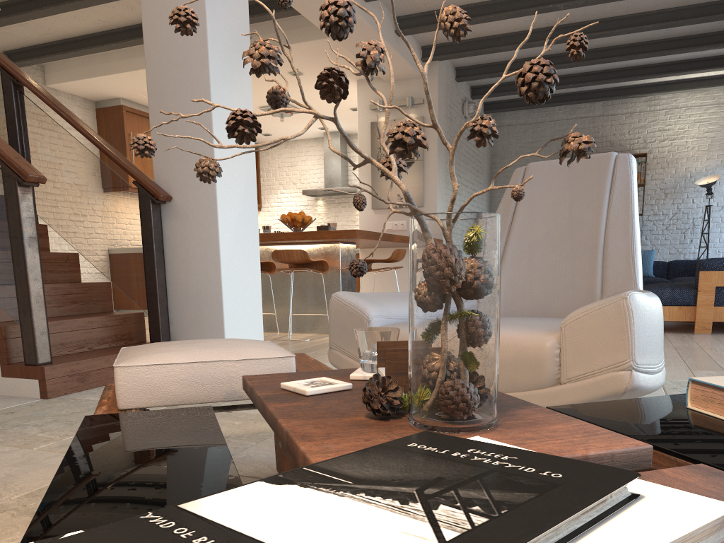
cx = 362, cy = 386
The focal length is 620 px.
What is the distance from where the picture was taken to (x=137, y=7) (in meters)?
5.78

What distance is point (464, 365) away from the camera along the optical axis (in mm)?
769

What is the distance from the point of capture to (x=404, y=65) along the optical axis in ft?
21.8

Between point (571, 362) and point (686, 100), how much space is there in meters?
9.42

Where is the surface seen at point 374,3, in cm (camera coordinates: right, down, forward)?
(11, -348, 560)

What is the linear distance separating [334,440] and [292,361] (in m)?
0.70

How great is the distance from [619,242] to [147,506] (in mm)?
1884

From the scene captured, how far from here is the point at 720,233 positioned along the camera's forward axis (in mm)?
9096

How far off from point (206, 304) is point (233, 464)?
2.99m

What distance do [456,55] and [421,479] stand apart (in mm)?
7476

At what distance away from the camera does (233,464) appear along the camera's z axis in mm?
915

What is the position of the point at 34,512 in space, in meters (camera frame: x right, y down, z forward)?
(-0.84, 0.32, 1.58)

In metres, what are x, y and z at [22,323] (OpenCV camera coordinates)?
(-1.63, -0.30, 2.97)

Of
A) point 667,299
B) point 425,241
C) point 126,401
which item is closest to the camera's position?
point 425,241

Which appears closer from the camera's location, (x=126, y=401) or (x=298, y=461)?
(x=298, y=461)

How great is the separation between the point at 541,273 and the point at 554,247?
0.34 ft

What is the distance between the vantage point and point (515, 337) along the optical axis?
5.41 ft

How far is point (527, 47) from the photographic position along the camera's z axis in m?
6.58

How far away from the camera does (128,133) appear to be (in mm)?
8102

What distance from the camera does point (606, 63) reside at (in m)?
7.63

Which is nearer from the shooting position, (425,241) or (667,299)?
(425,241)

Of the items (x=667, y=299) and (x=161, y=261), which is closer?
(x=161, y=261)

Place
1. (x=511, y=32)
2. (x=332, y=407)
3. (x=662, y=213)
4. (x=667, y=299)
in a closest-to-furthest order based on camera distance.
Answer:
(x=332, y=407), (x=667, y=299), (x=511, y=32), (x=662, y=213)
